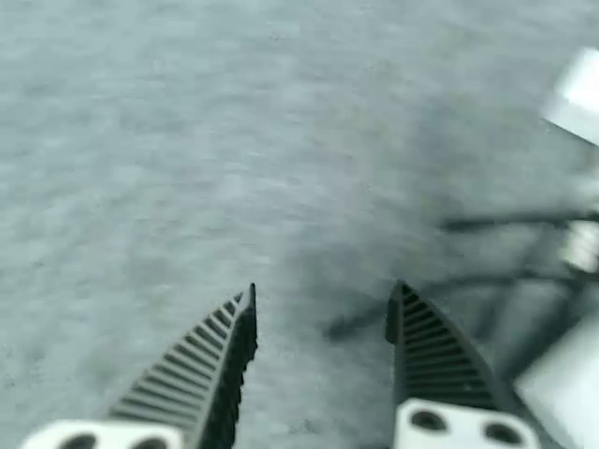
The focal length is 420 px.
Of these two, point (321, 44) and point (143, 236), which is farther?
point (321, 44)

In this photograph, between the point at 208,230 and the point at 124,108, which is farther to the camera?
the point at 124,108

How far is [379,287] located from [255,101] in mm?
107

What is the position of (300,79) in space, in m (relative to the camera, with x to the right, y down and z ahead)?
(0.002, -0.072, 0.209)

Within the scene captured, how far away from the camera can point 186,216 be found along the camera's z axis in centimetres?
19.2

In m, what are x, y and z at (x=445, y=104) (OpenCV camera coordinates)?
(0.070, -0.057, 0.200)

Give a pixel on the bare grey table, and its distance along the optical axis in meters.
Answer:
[187,141], 0.203 meters

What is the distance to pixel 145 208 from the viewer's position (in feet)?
0.638

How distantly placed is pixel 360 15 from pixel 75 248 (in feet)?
0.591

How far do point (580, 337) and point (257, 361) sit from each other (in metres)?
0.125

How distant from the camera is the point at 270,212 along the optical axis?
7.47 inches

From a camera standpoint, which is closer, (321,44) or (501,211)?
(501,211)

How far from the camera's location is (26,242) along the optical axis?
194mm

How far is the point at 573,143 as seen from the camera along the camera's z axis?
19.0cm

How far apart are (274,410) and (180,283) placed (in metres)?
0.065

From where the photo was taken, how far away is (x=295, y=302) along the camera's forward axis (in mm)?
178

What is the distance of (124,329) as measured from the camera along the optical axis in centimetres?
17.9

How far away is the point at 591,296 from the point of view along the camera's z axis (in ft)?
0.558
